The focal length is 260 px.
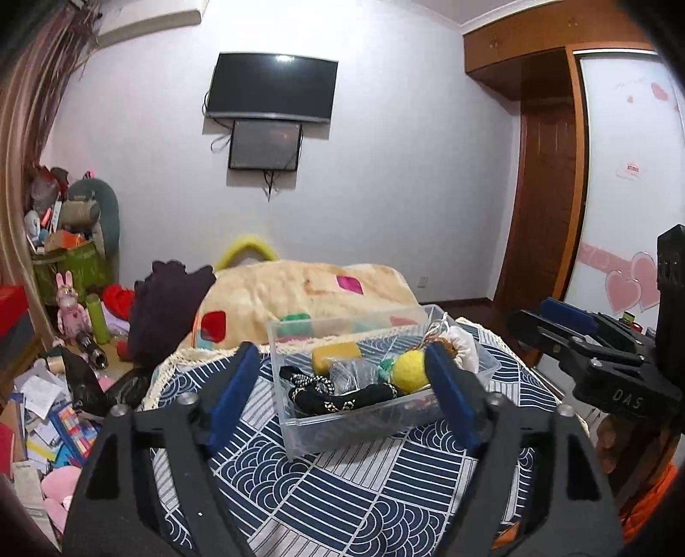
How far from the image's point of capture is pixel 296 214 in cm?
153.6

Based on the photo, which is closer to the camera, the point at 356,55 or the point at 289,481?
the point at 289,481

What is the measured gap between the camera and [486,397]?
0.079 metres

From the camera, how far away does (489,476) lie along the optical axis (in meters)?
0.046

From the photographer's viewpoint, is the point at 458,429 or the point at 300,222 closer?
the point at 458,429

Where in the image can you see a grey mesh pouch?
(349, 375)

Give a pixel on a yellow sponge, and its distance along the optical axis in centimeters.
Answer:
(336, 354), 33.4 centimeters

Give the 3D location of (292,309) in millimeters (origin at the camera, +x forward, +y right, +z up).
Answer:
(705, -139, -88)

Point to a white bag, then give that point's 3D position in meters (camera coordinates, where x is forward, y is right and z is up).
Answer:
[465, 347], at (0.281, 0.144, -0.083)

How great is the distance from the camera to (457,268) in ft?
6.775

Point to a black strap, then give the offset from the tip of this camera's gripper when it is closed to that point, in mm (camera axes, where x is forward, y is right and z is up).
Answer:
(343, 396), offset (75, 0, -66)

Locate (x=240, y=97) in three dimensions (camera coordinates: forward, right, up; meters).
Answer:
(1.131, -0.573, 1.002)

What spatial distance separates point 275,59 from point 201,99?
1.593ft

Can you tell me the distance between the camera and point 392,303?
856 millimetres

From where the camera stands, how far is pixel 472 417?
7.2cm

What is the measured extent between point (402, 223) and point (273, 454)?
1712 millimetres

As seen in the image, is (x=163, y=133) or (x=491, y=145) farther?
(x=491, y=145)

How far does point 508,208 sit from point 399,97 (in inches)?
54.20

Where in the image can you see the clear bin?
(385, 424)

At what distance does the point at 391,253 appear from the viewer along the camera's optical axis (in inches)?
71.88

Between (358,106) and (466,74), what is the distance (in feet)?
3.502

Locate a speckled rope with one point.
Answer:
(308,379)

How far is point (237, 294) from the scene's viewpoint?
2.351 ft
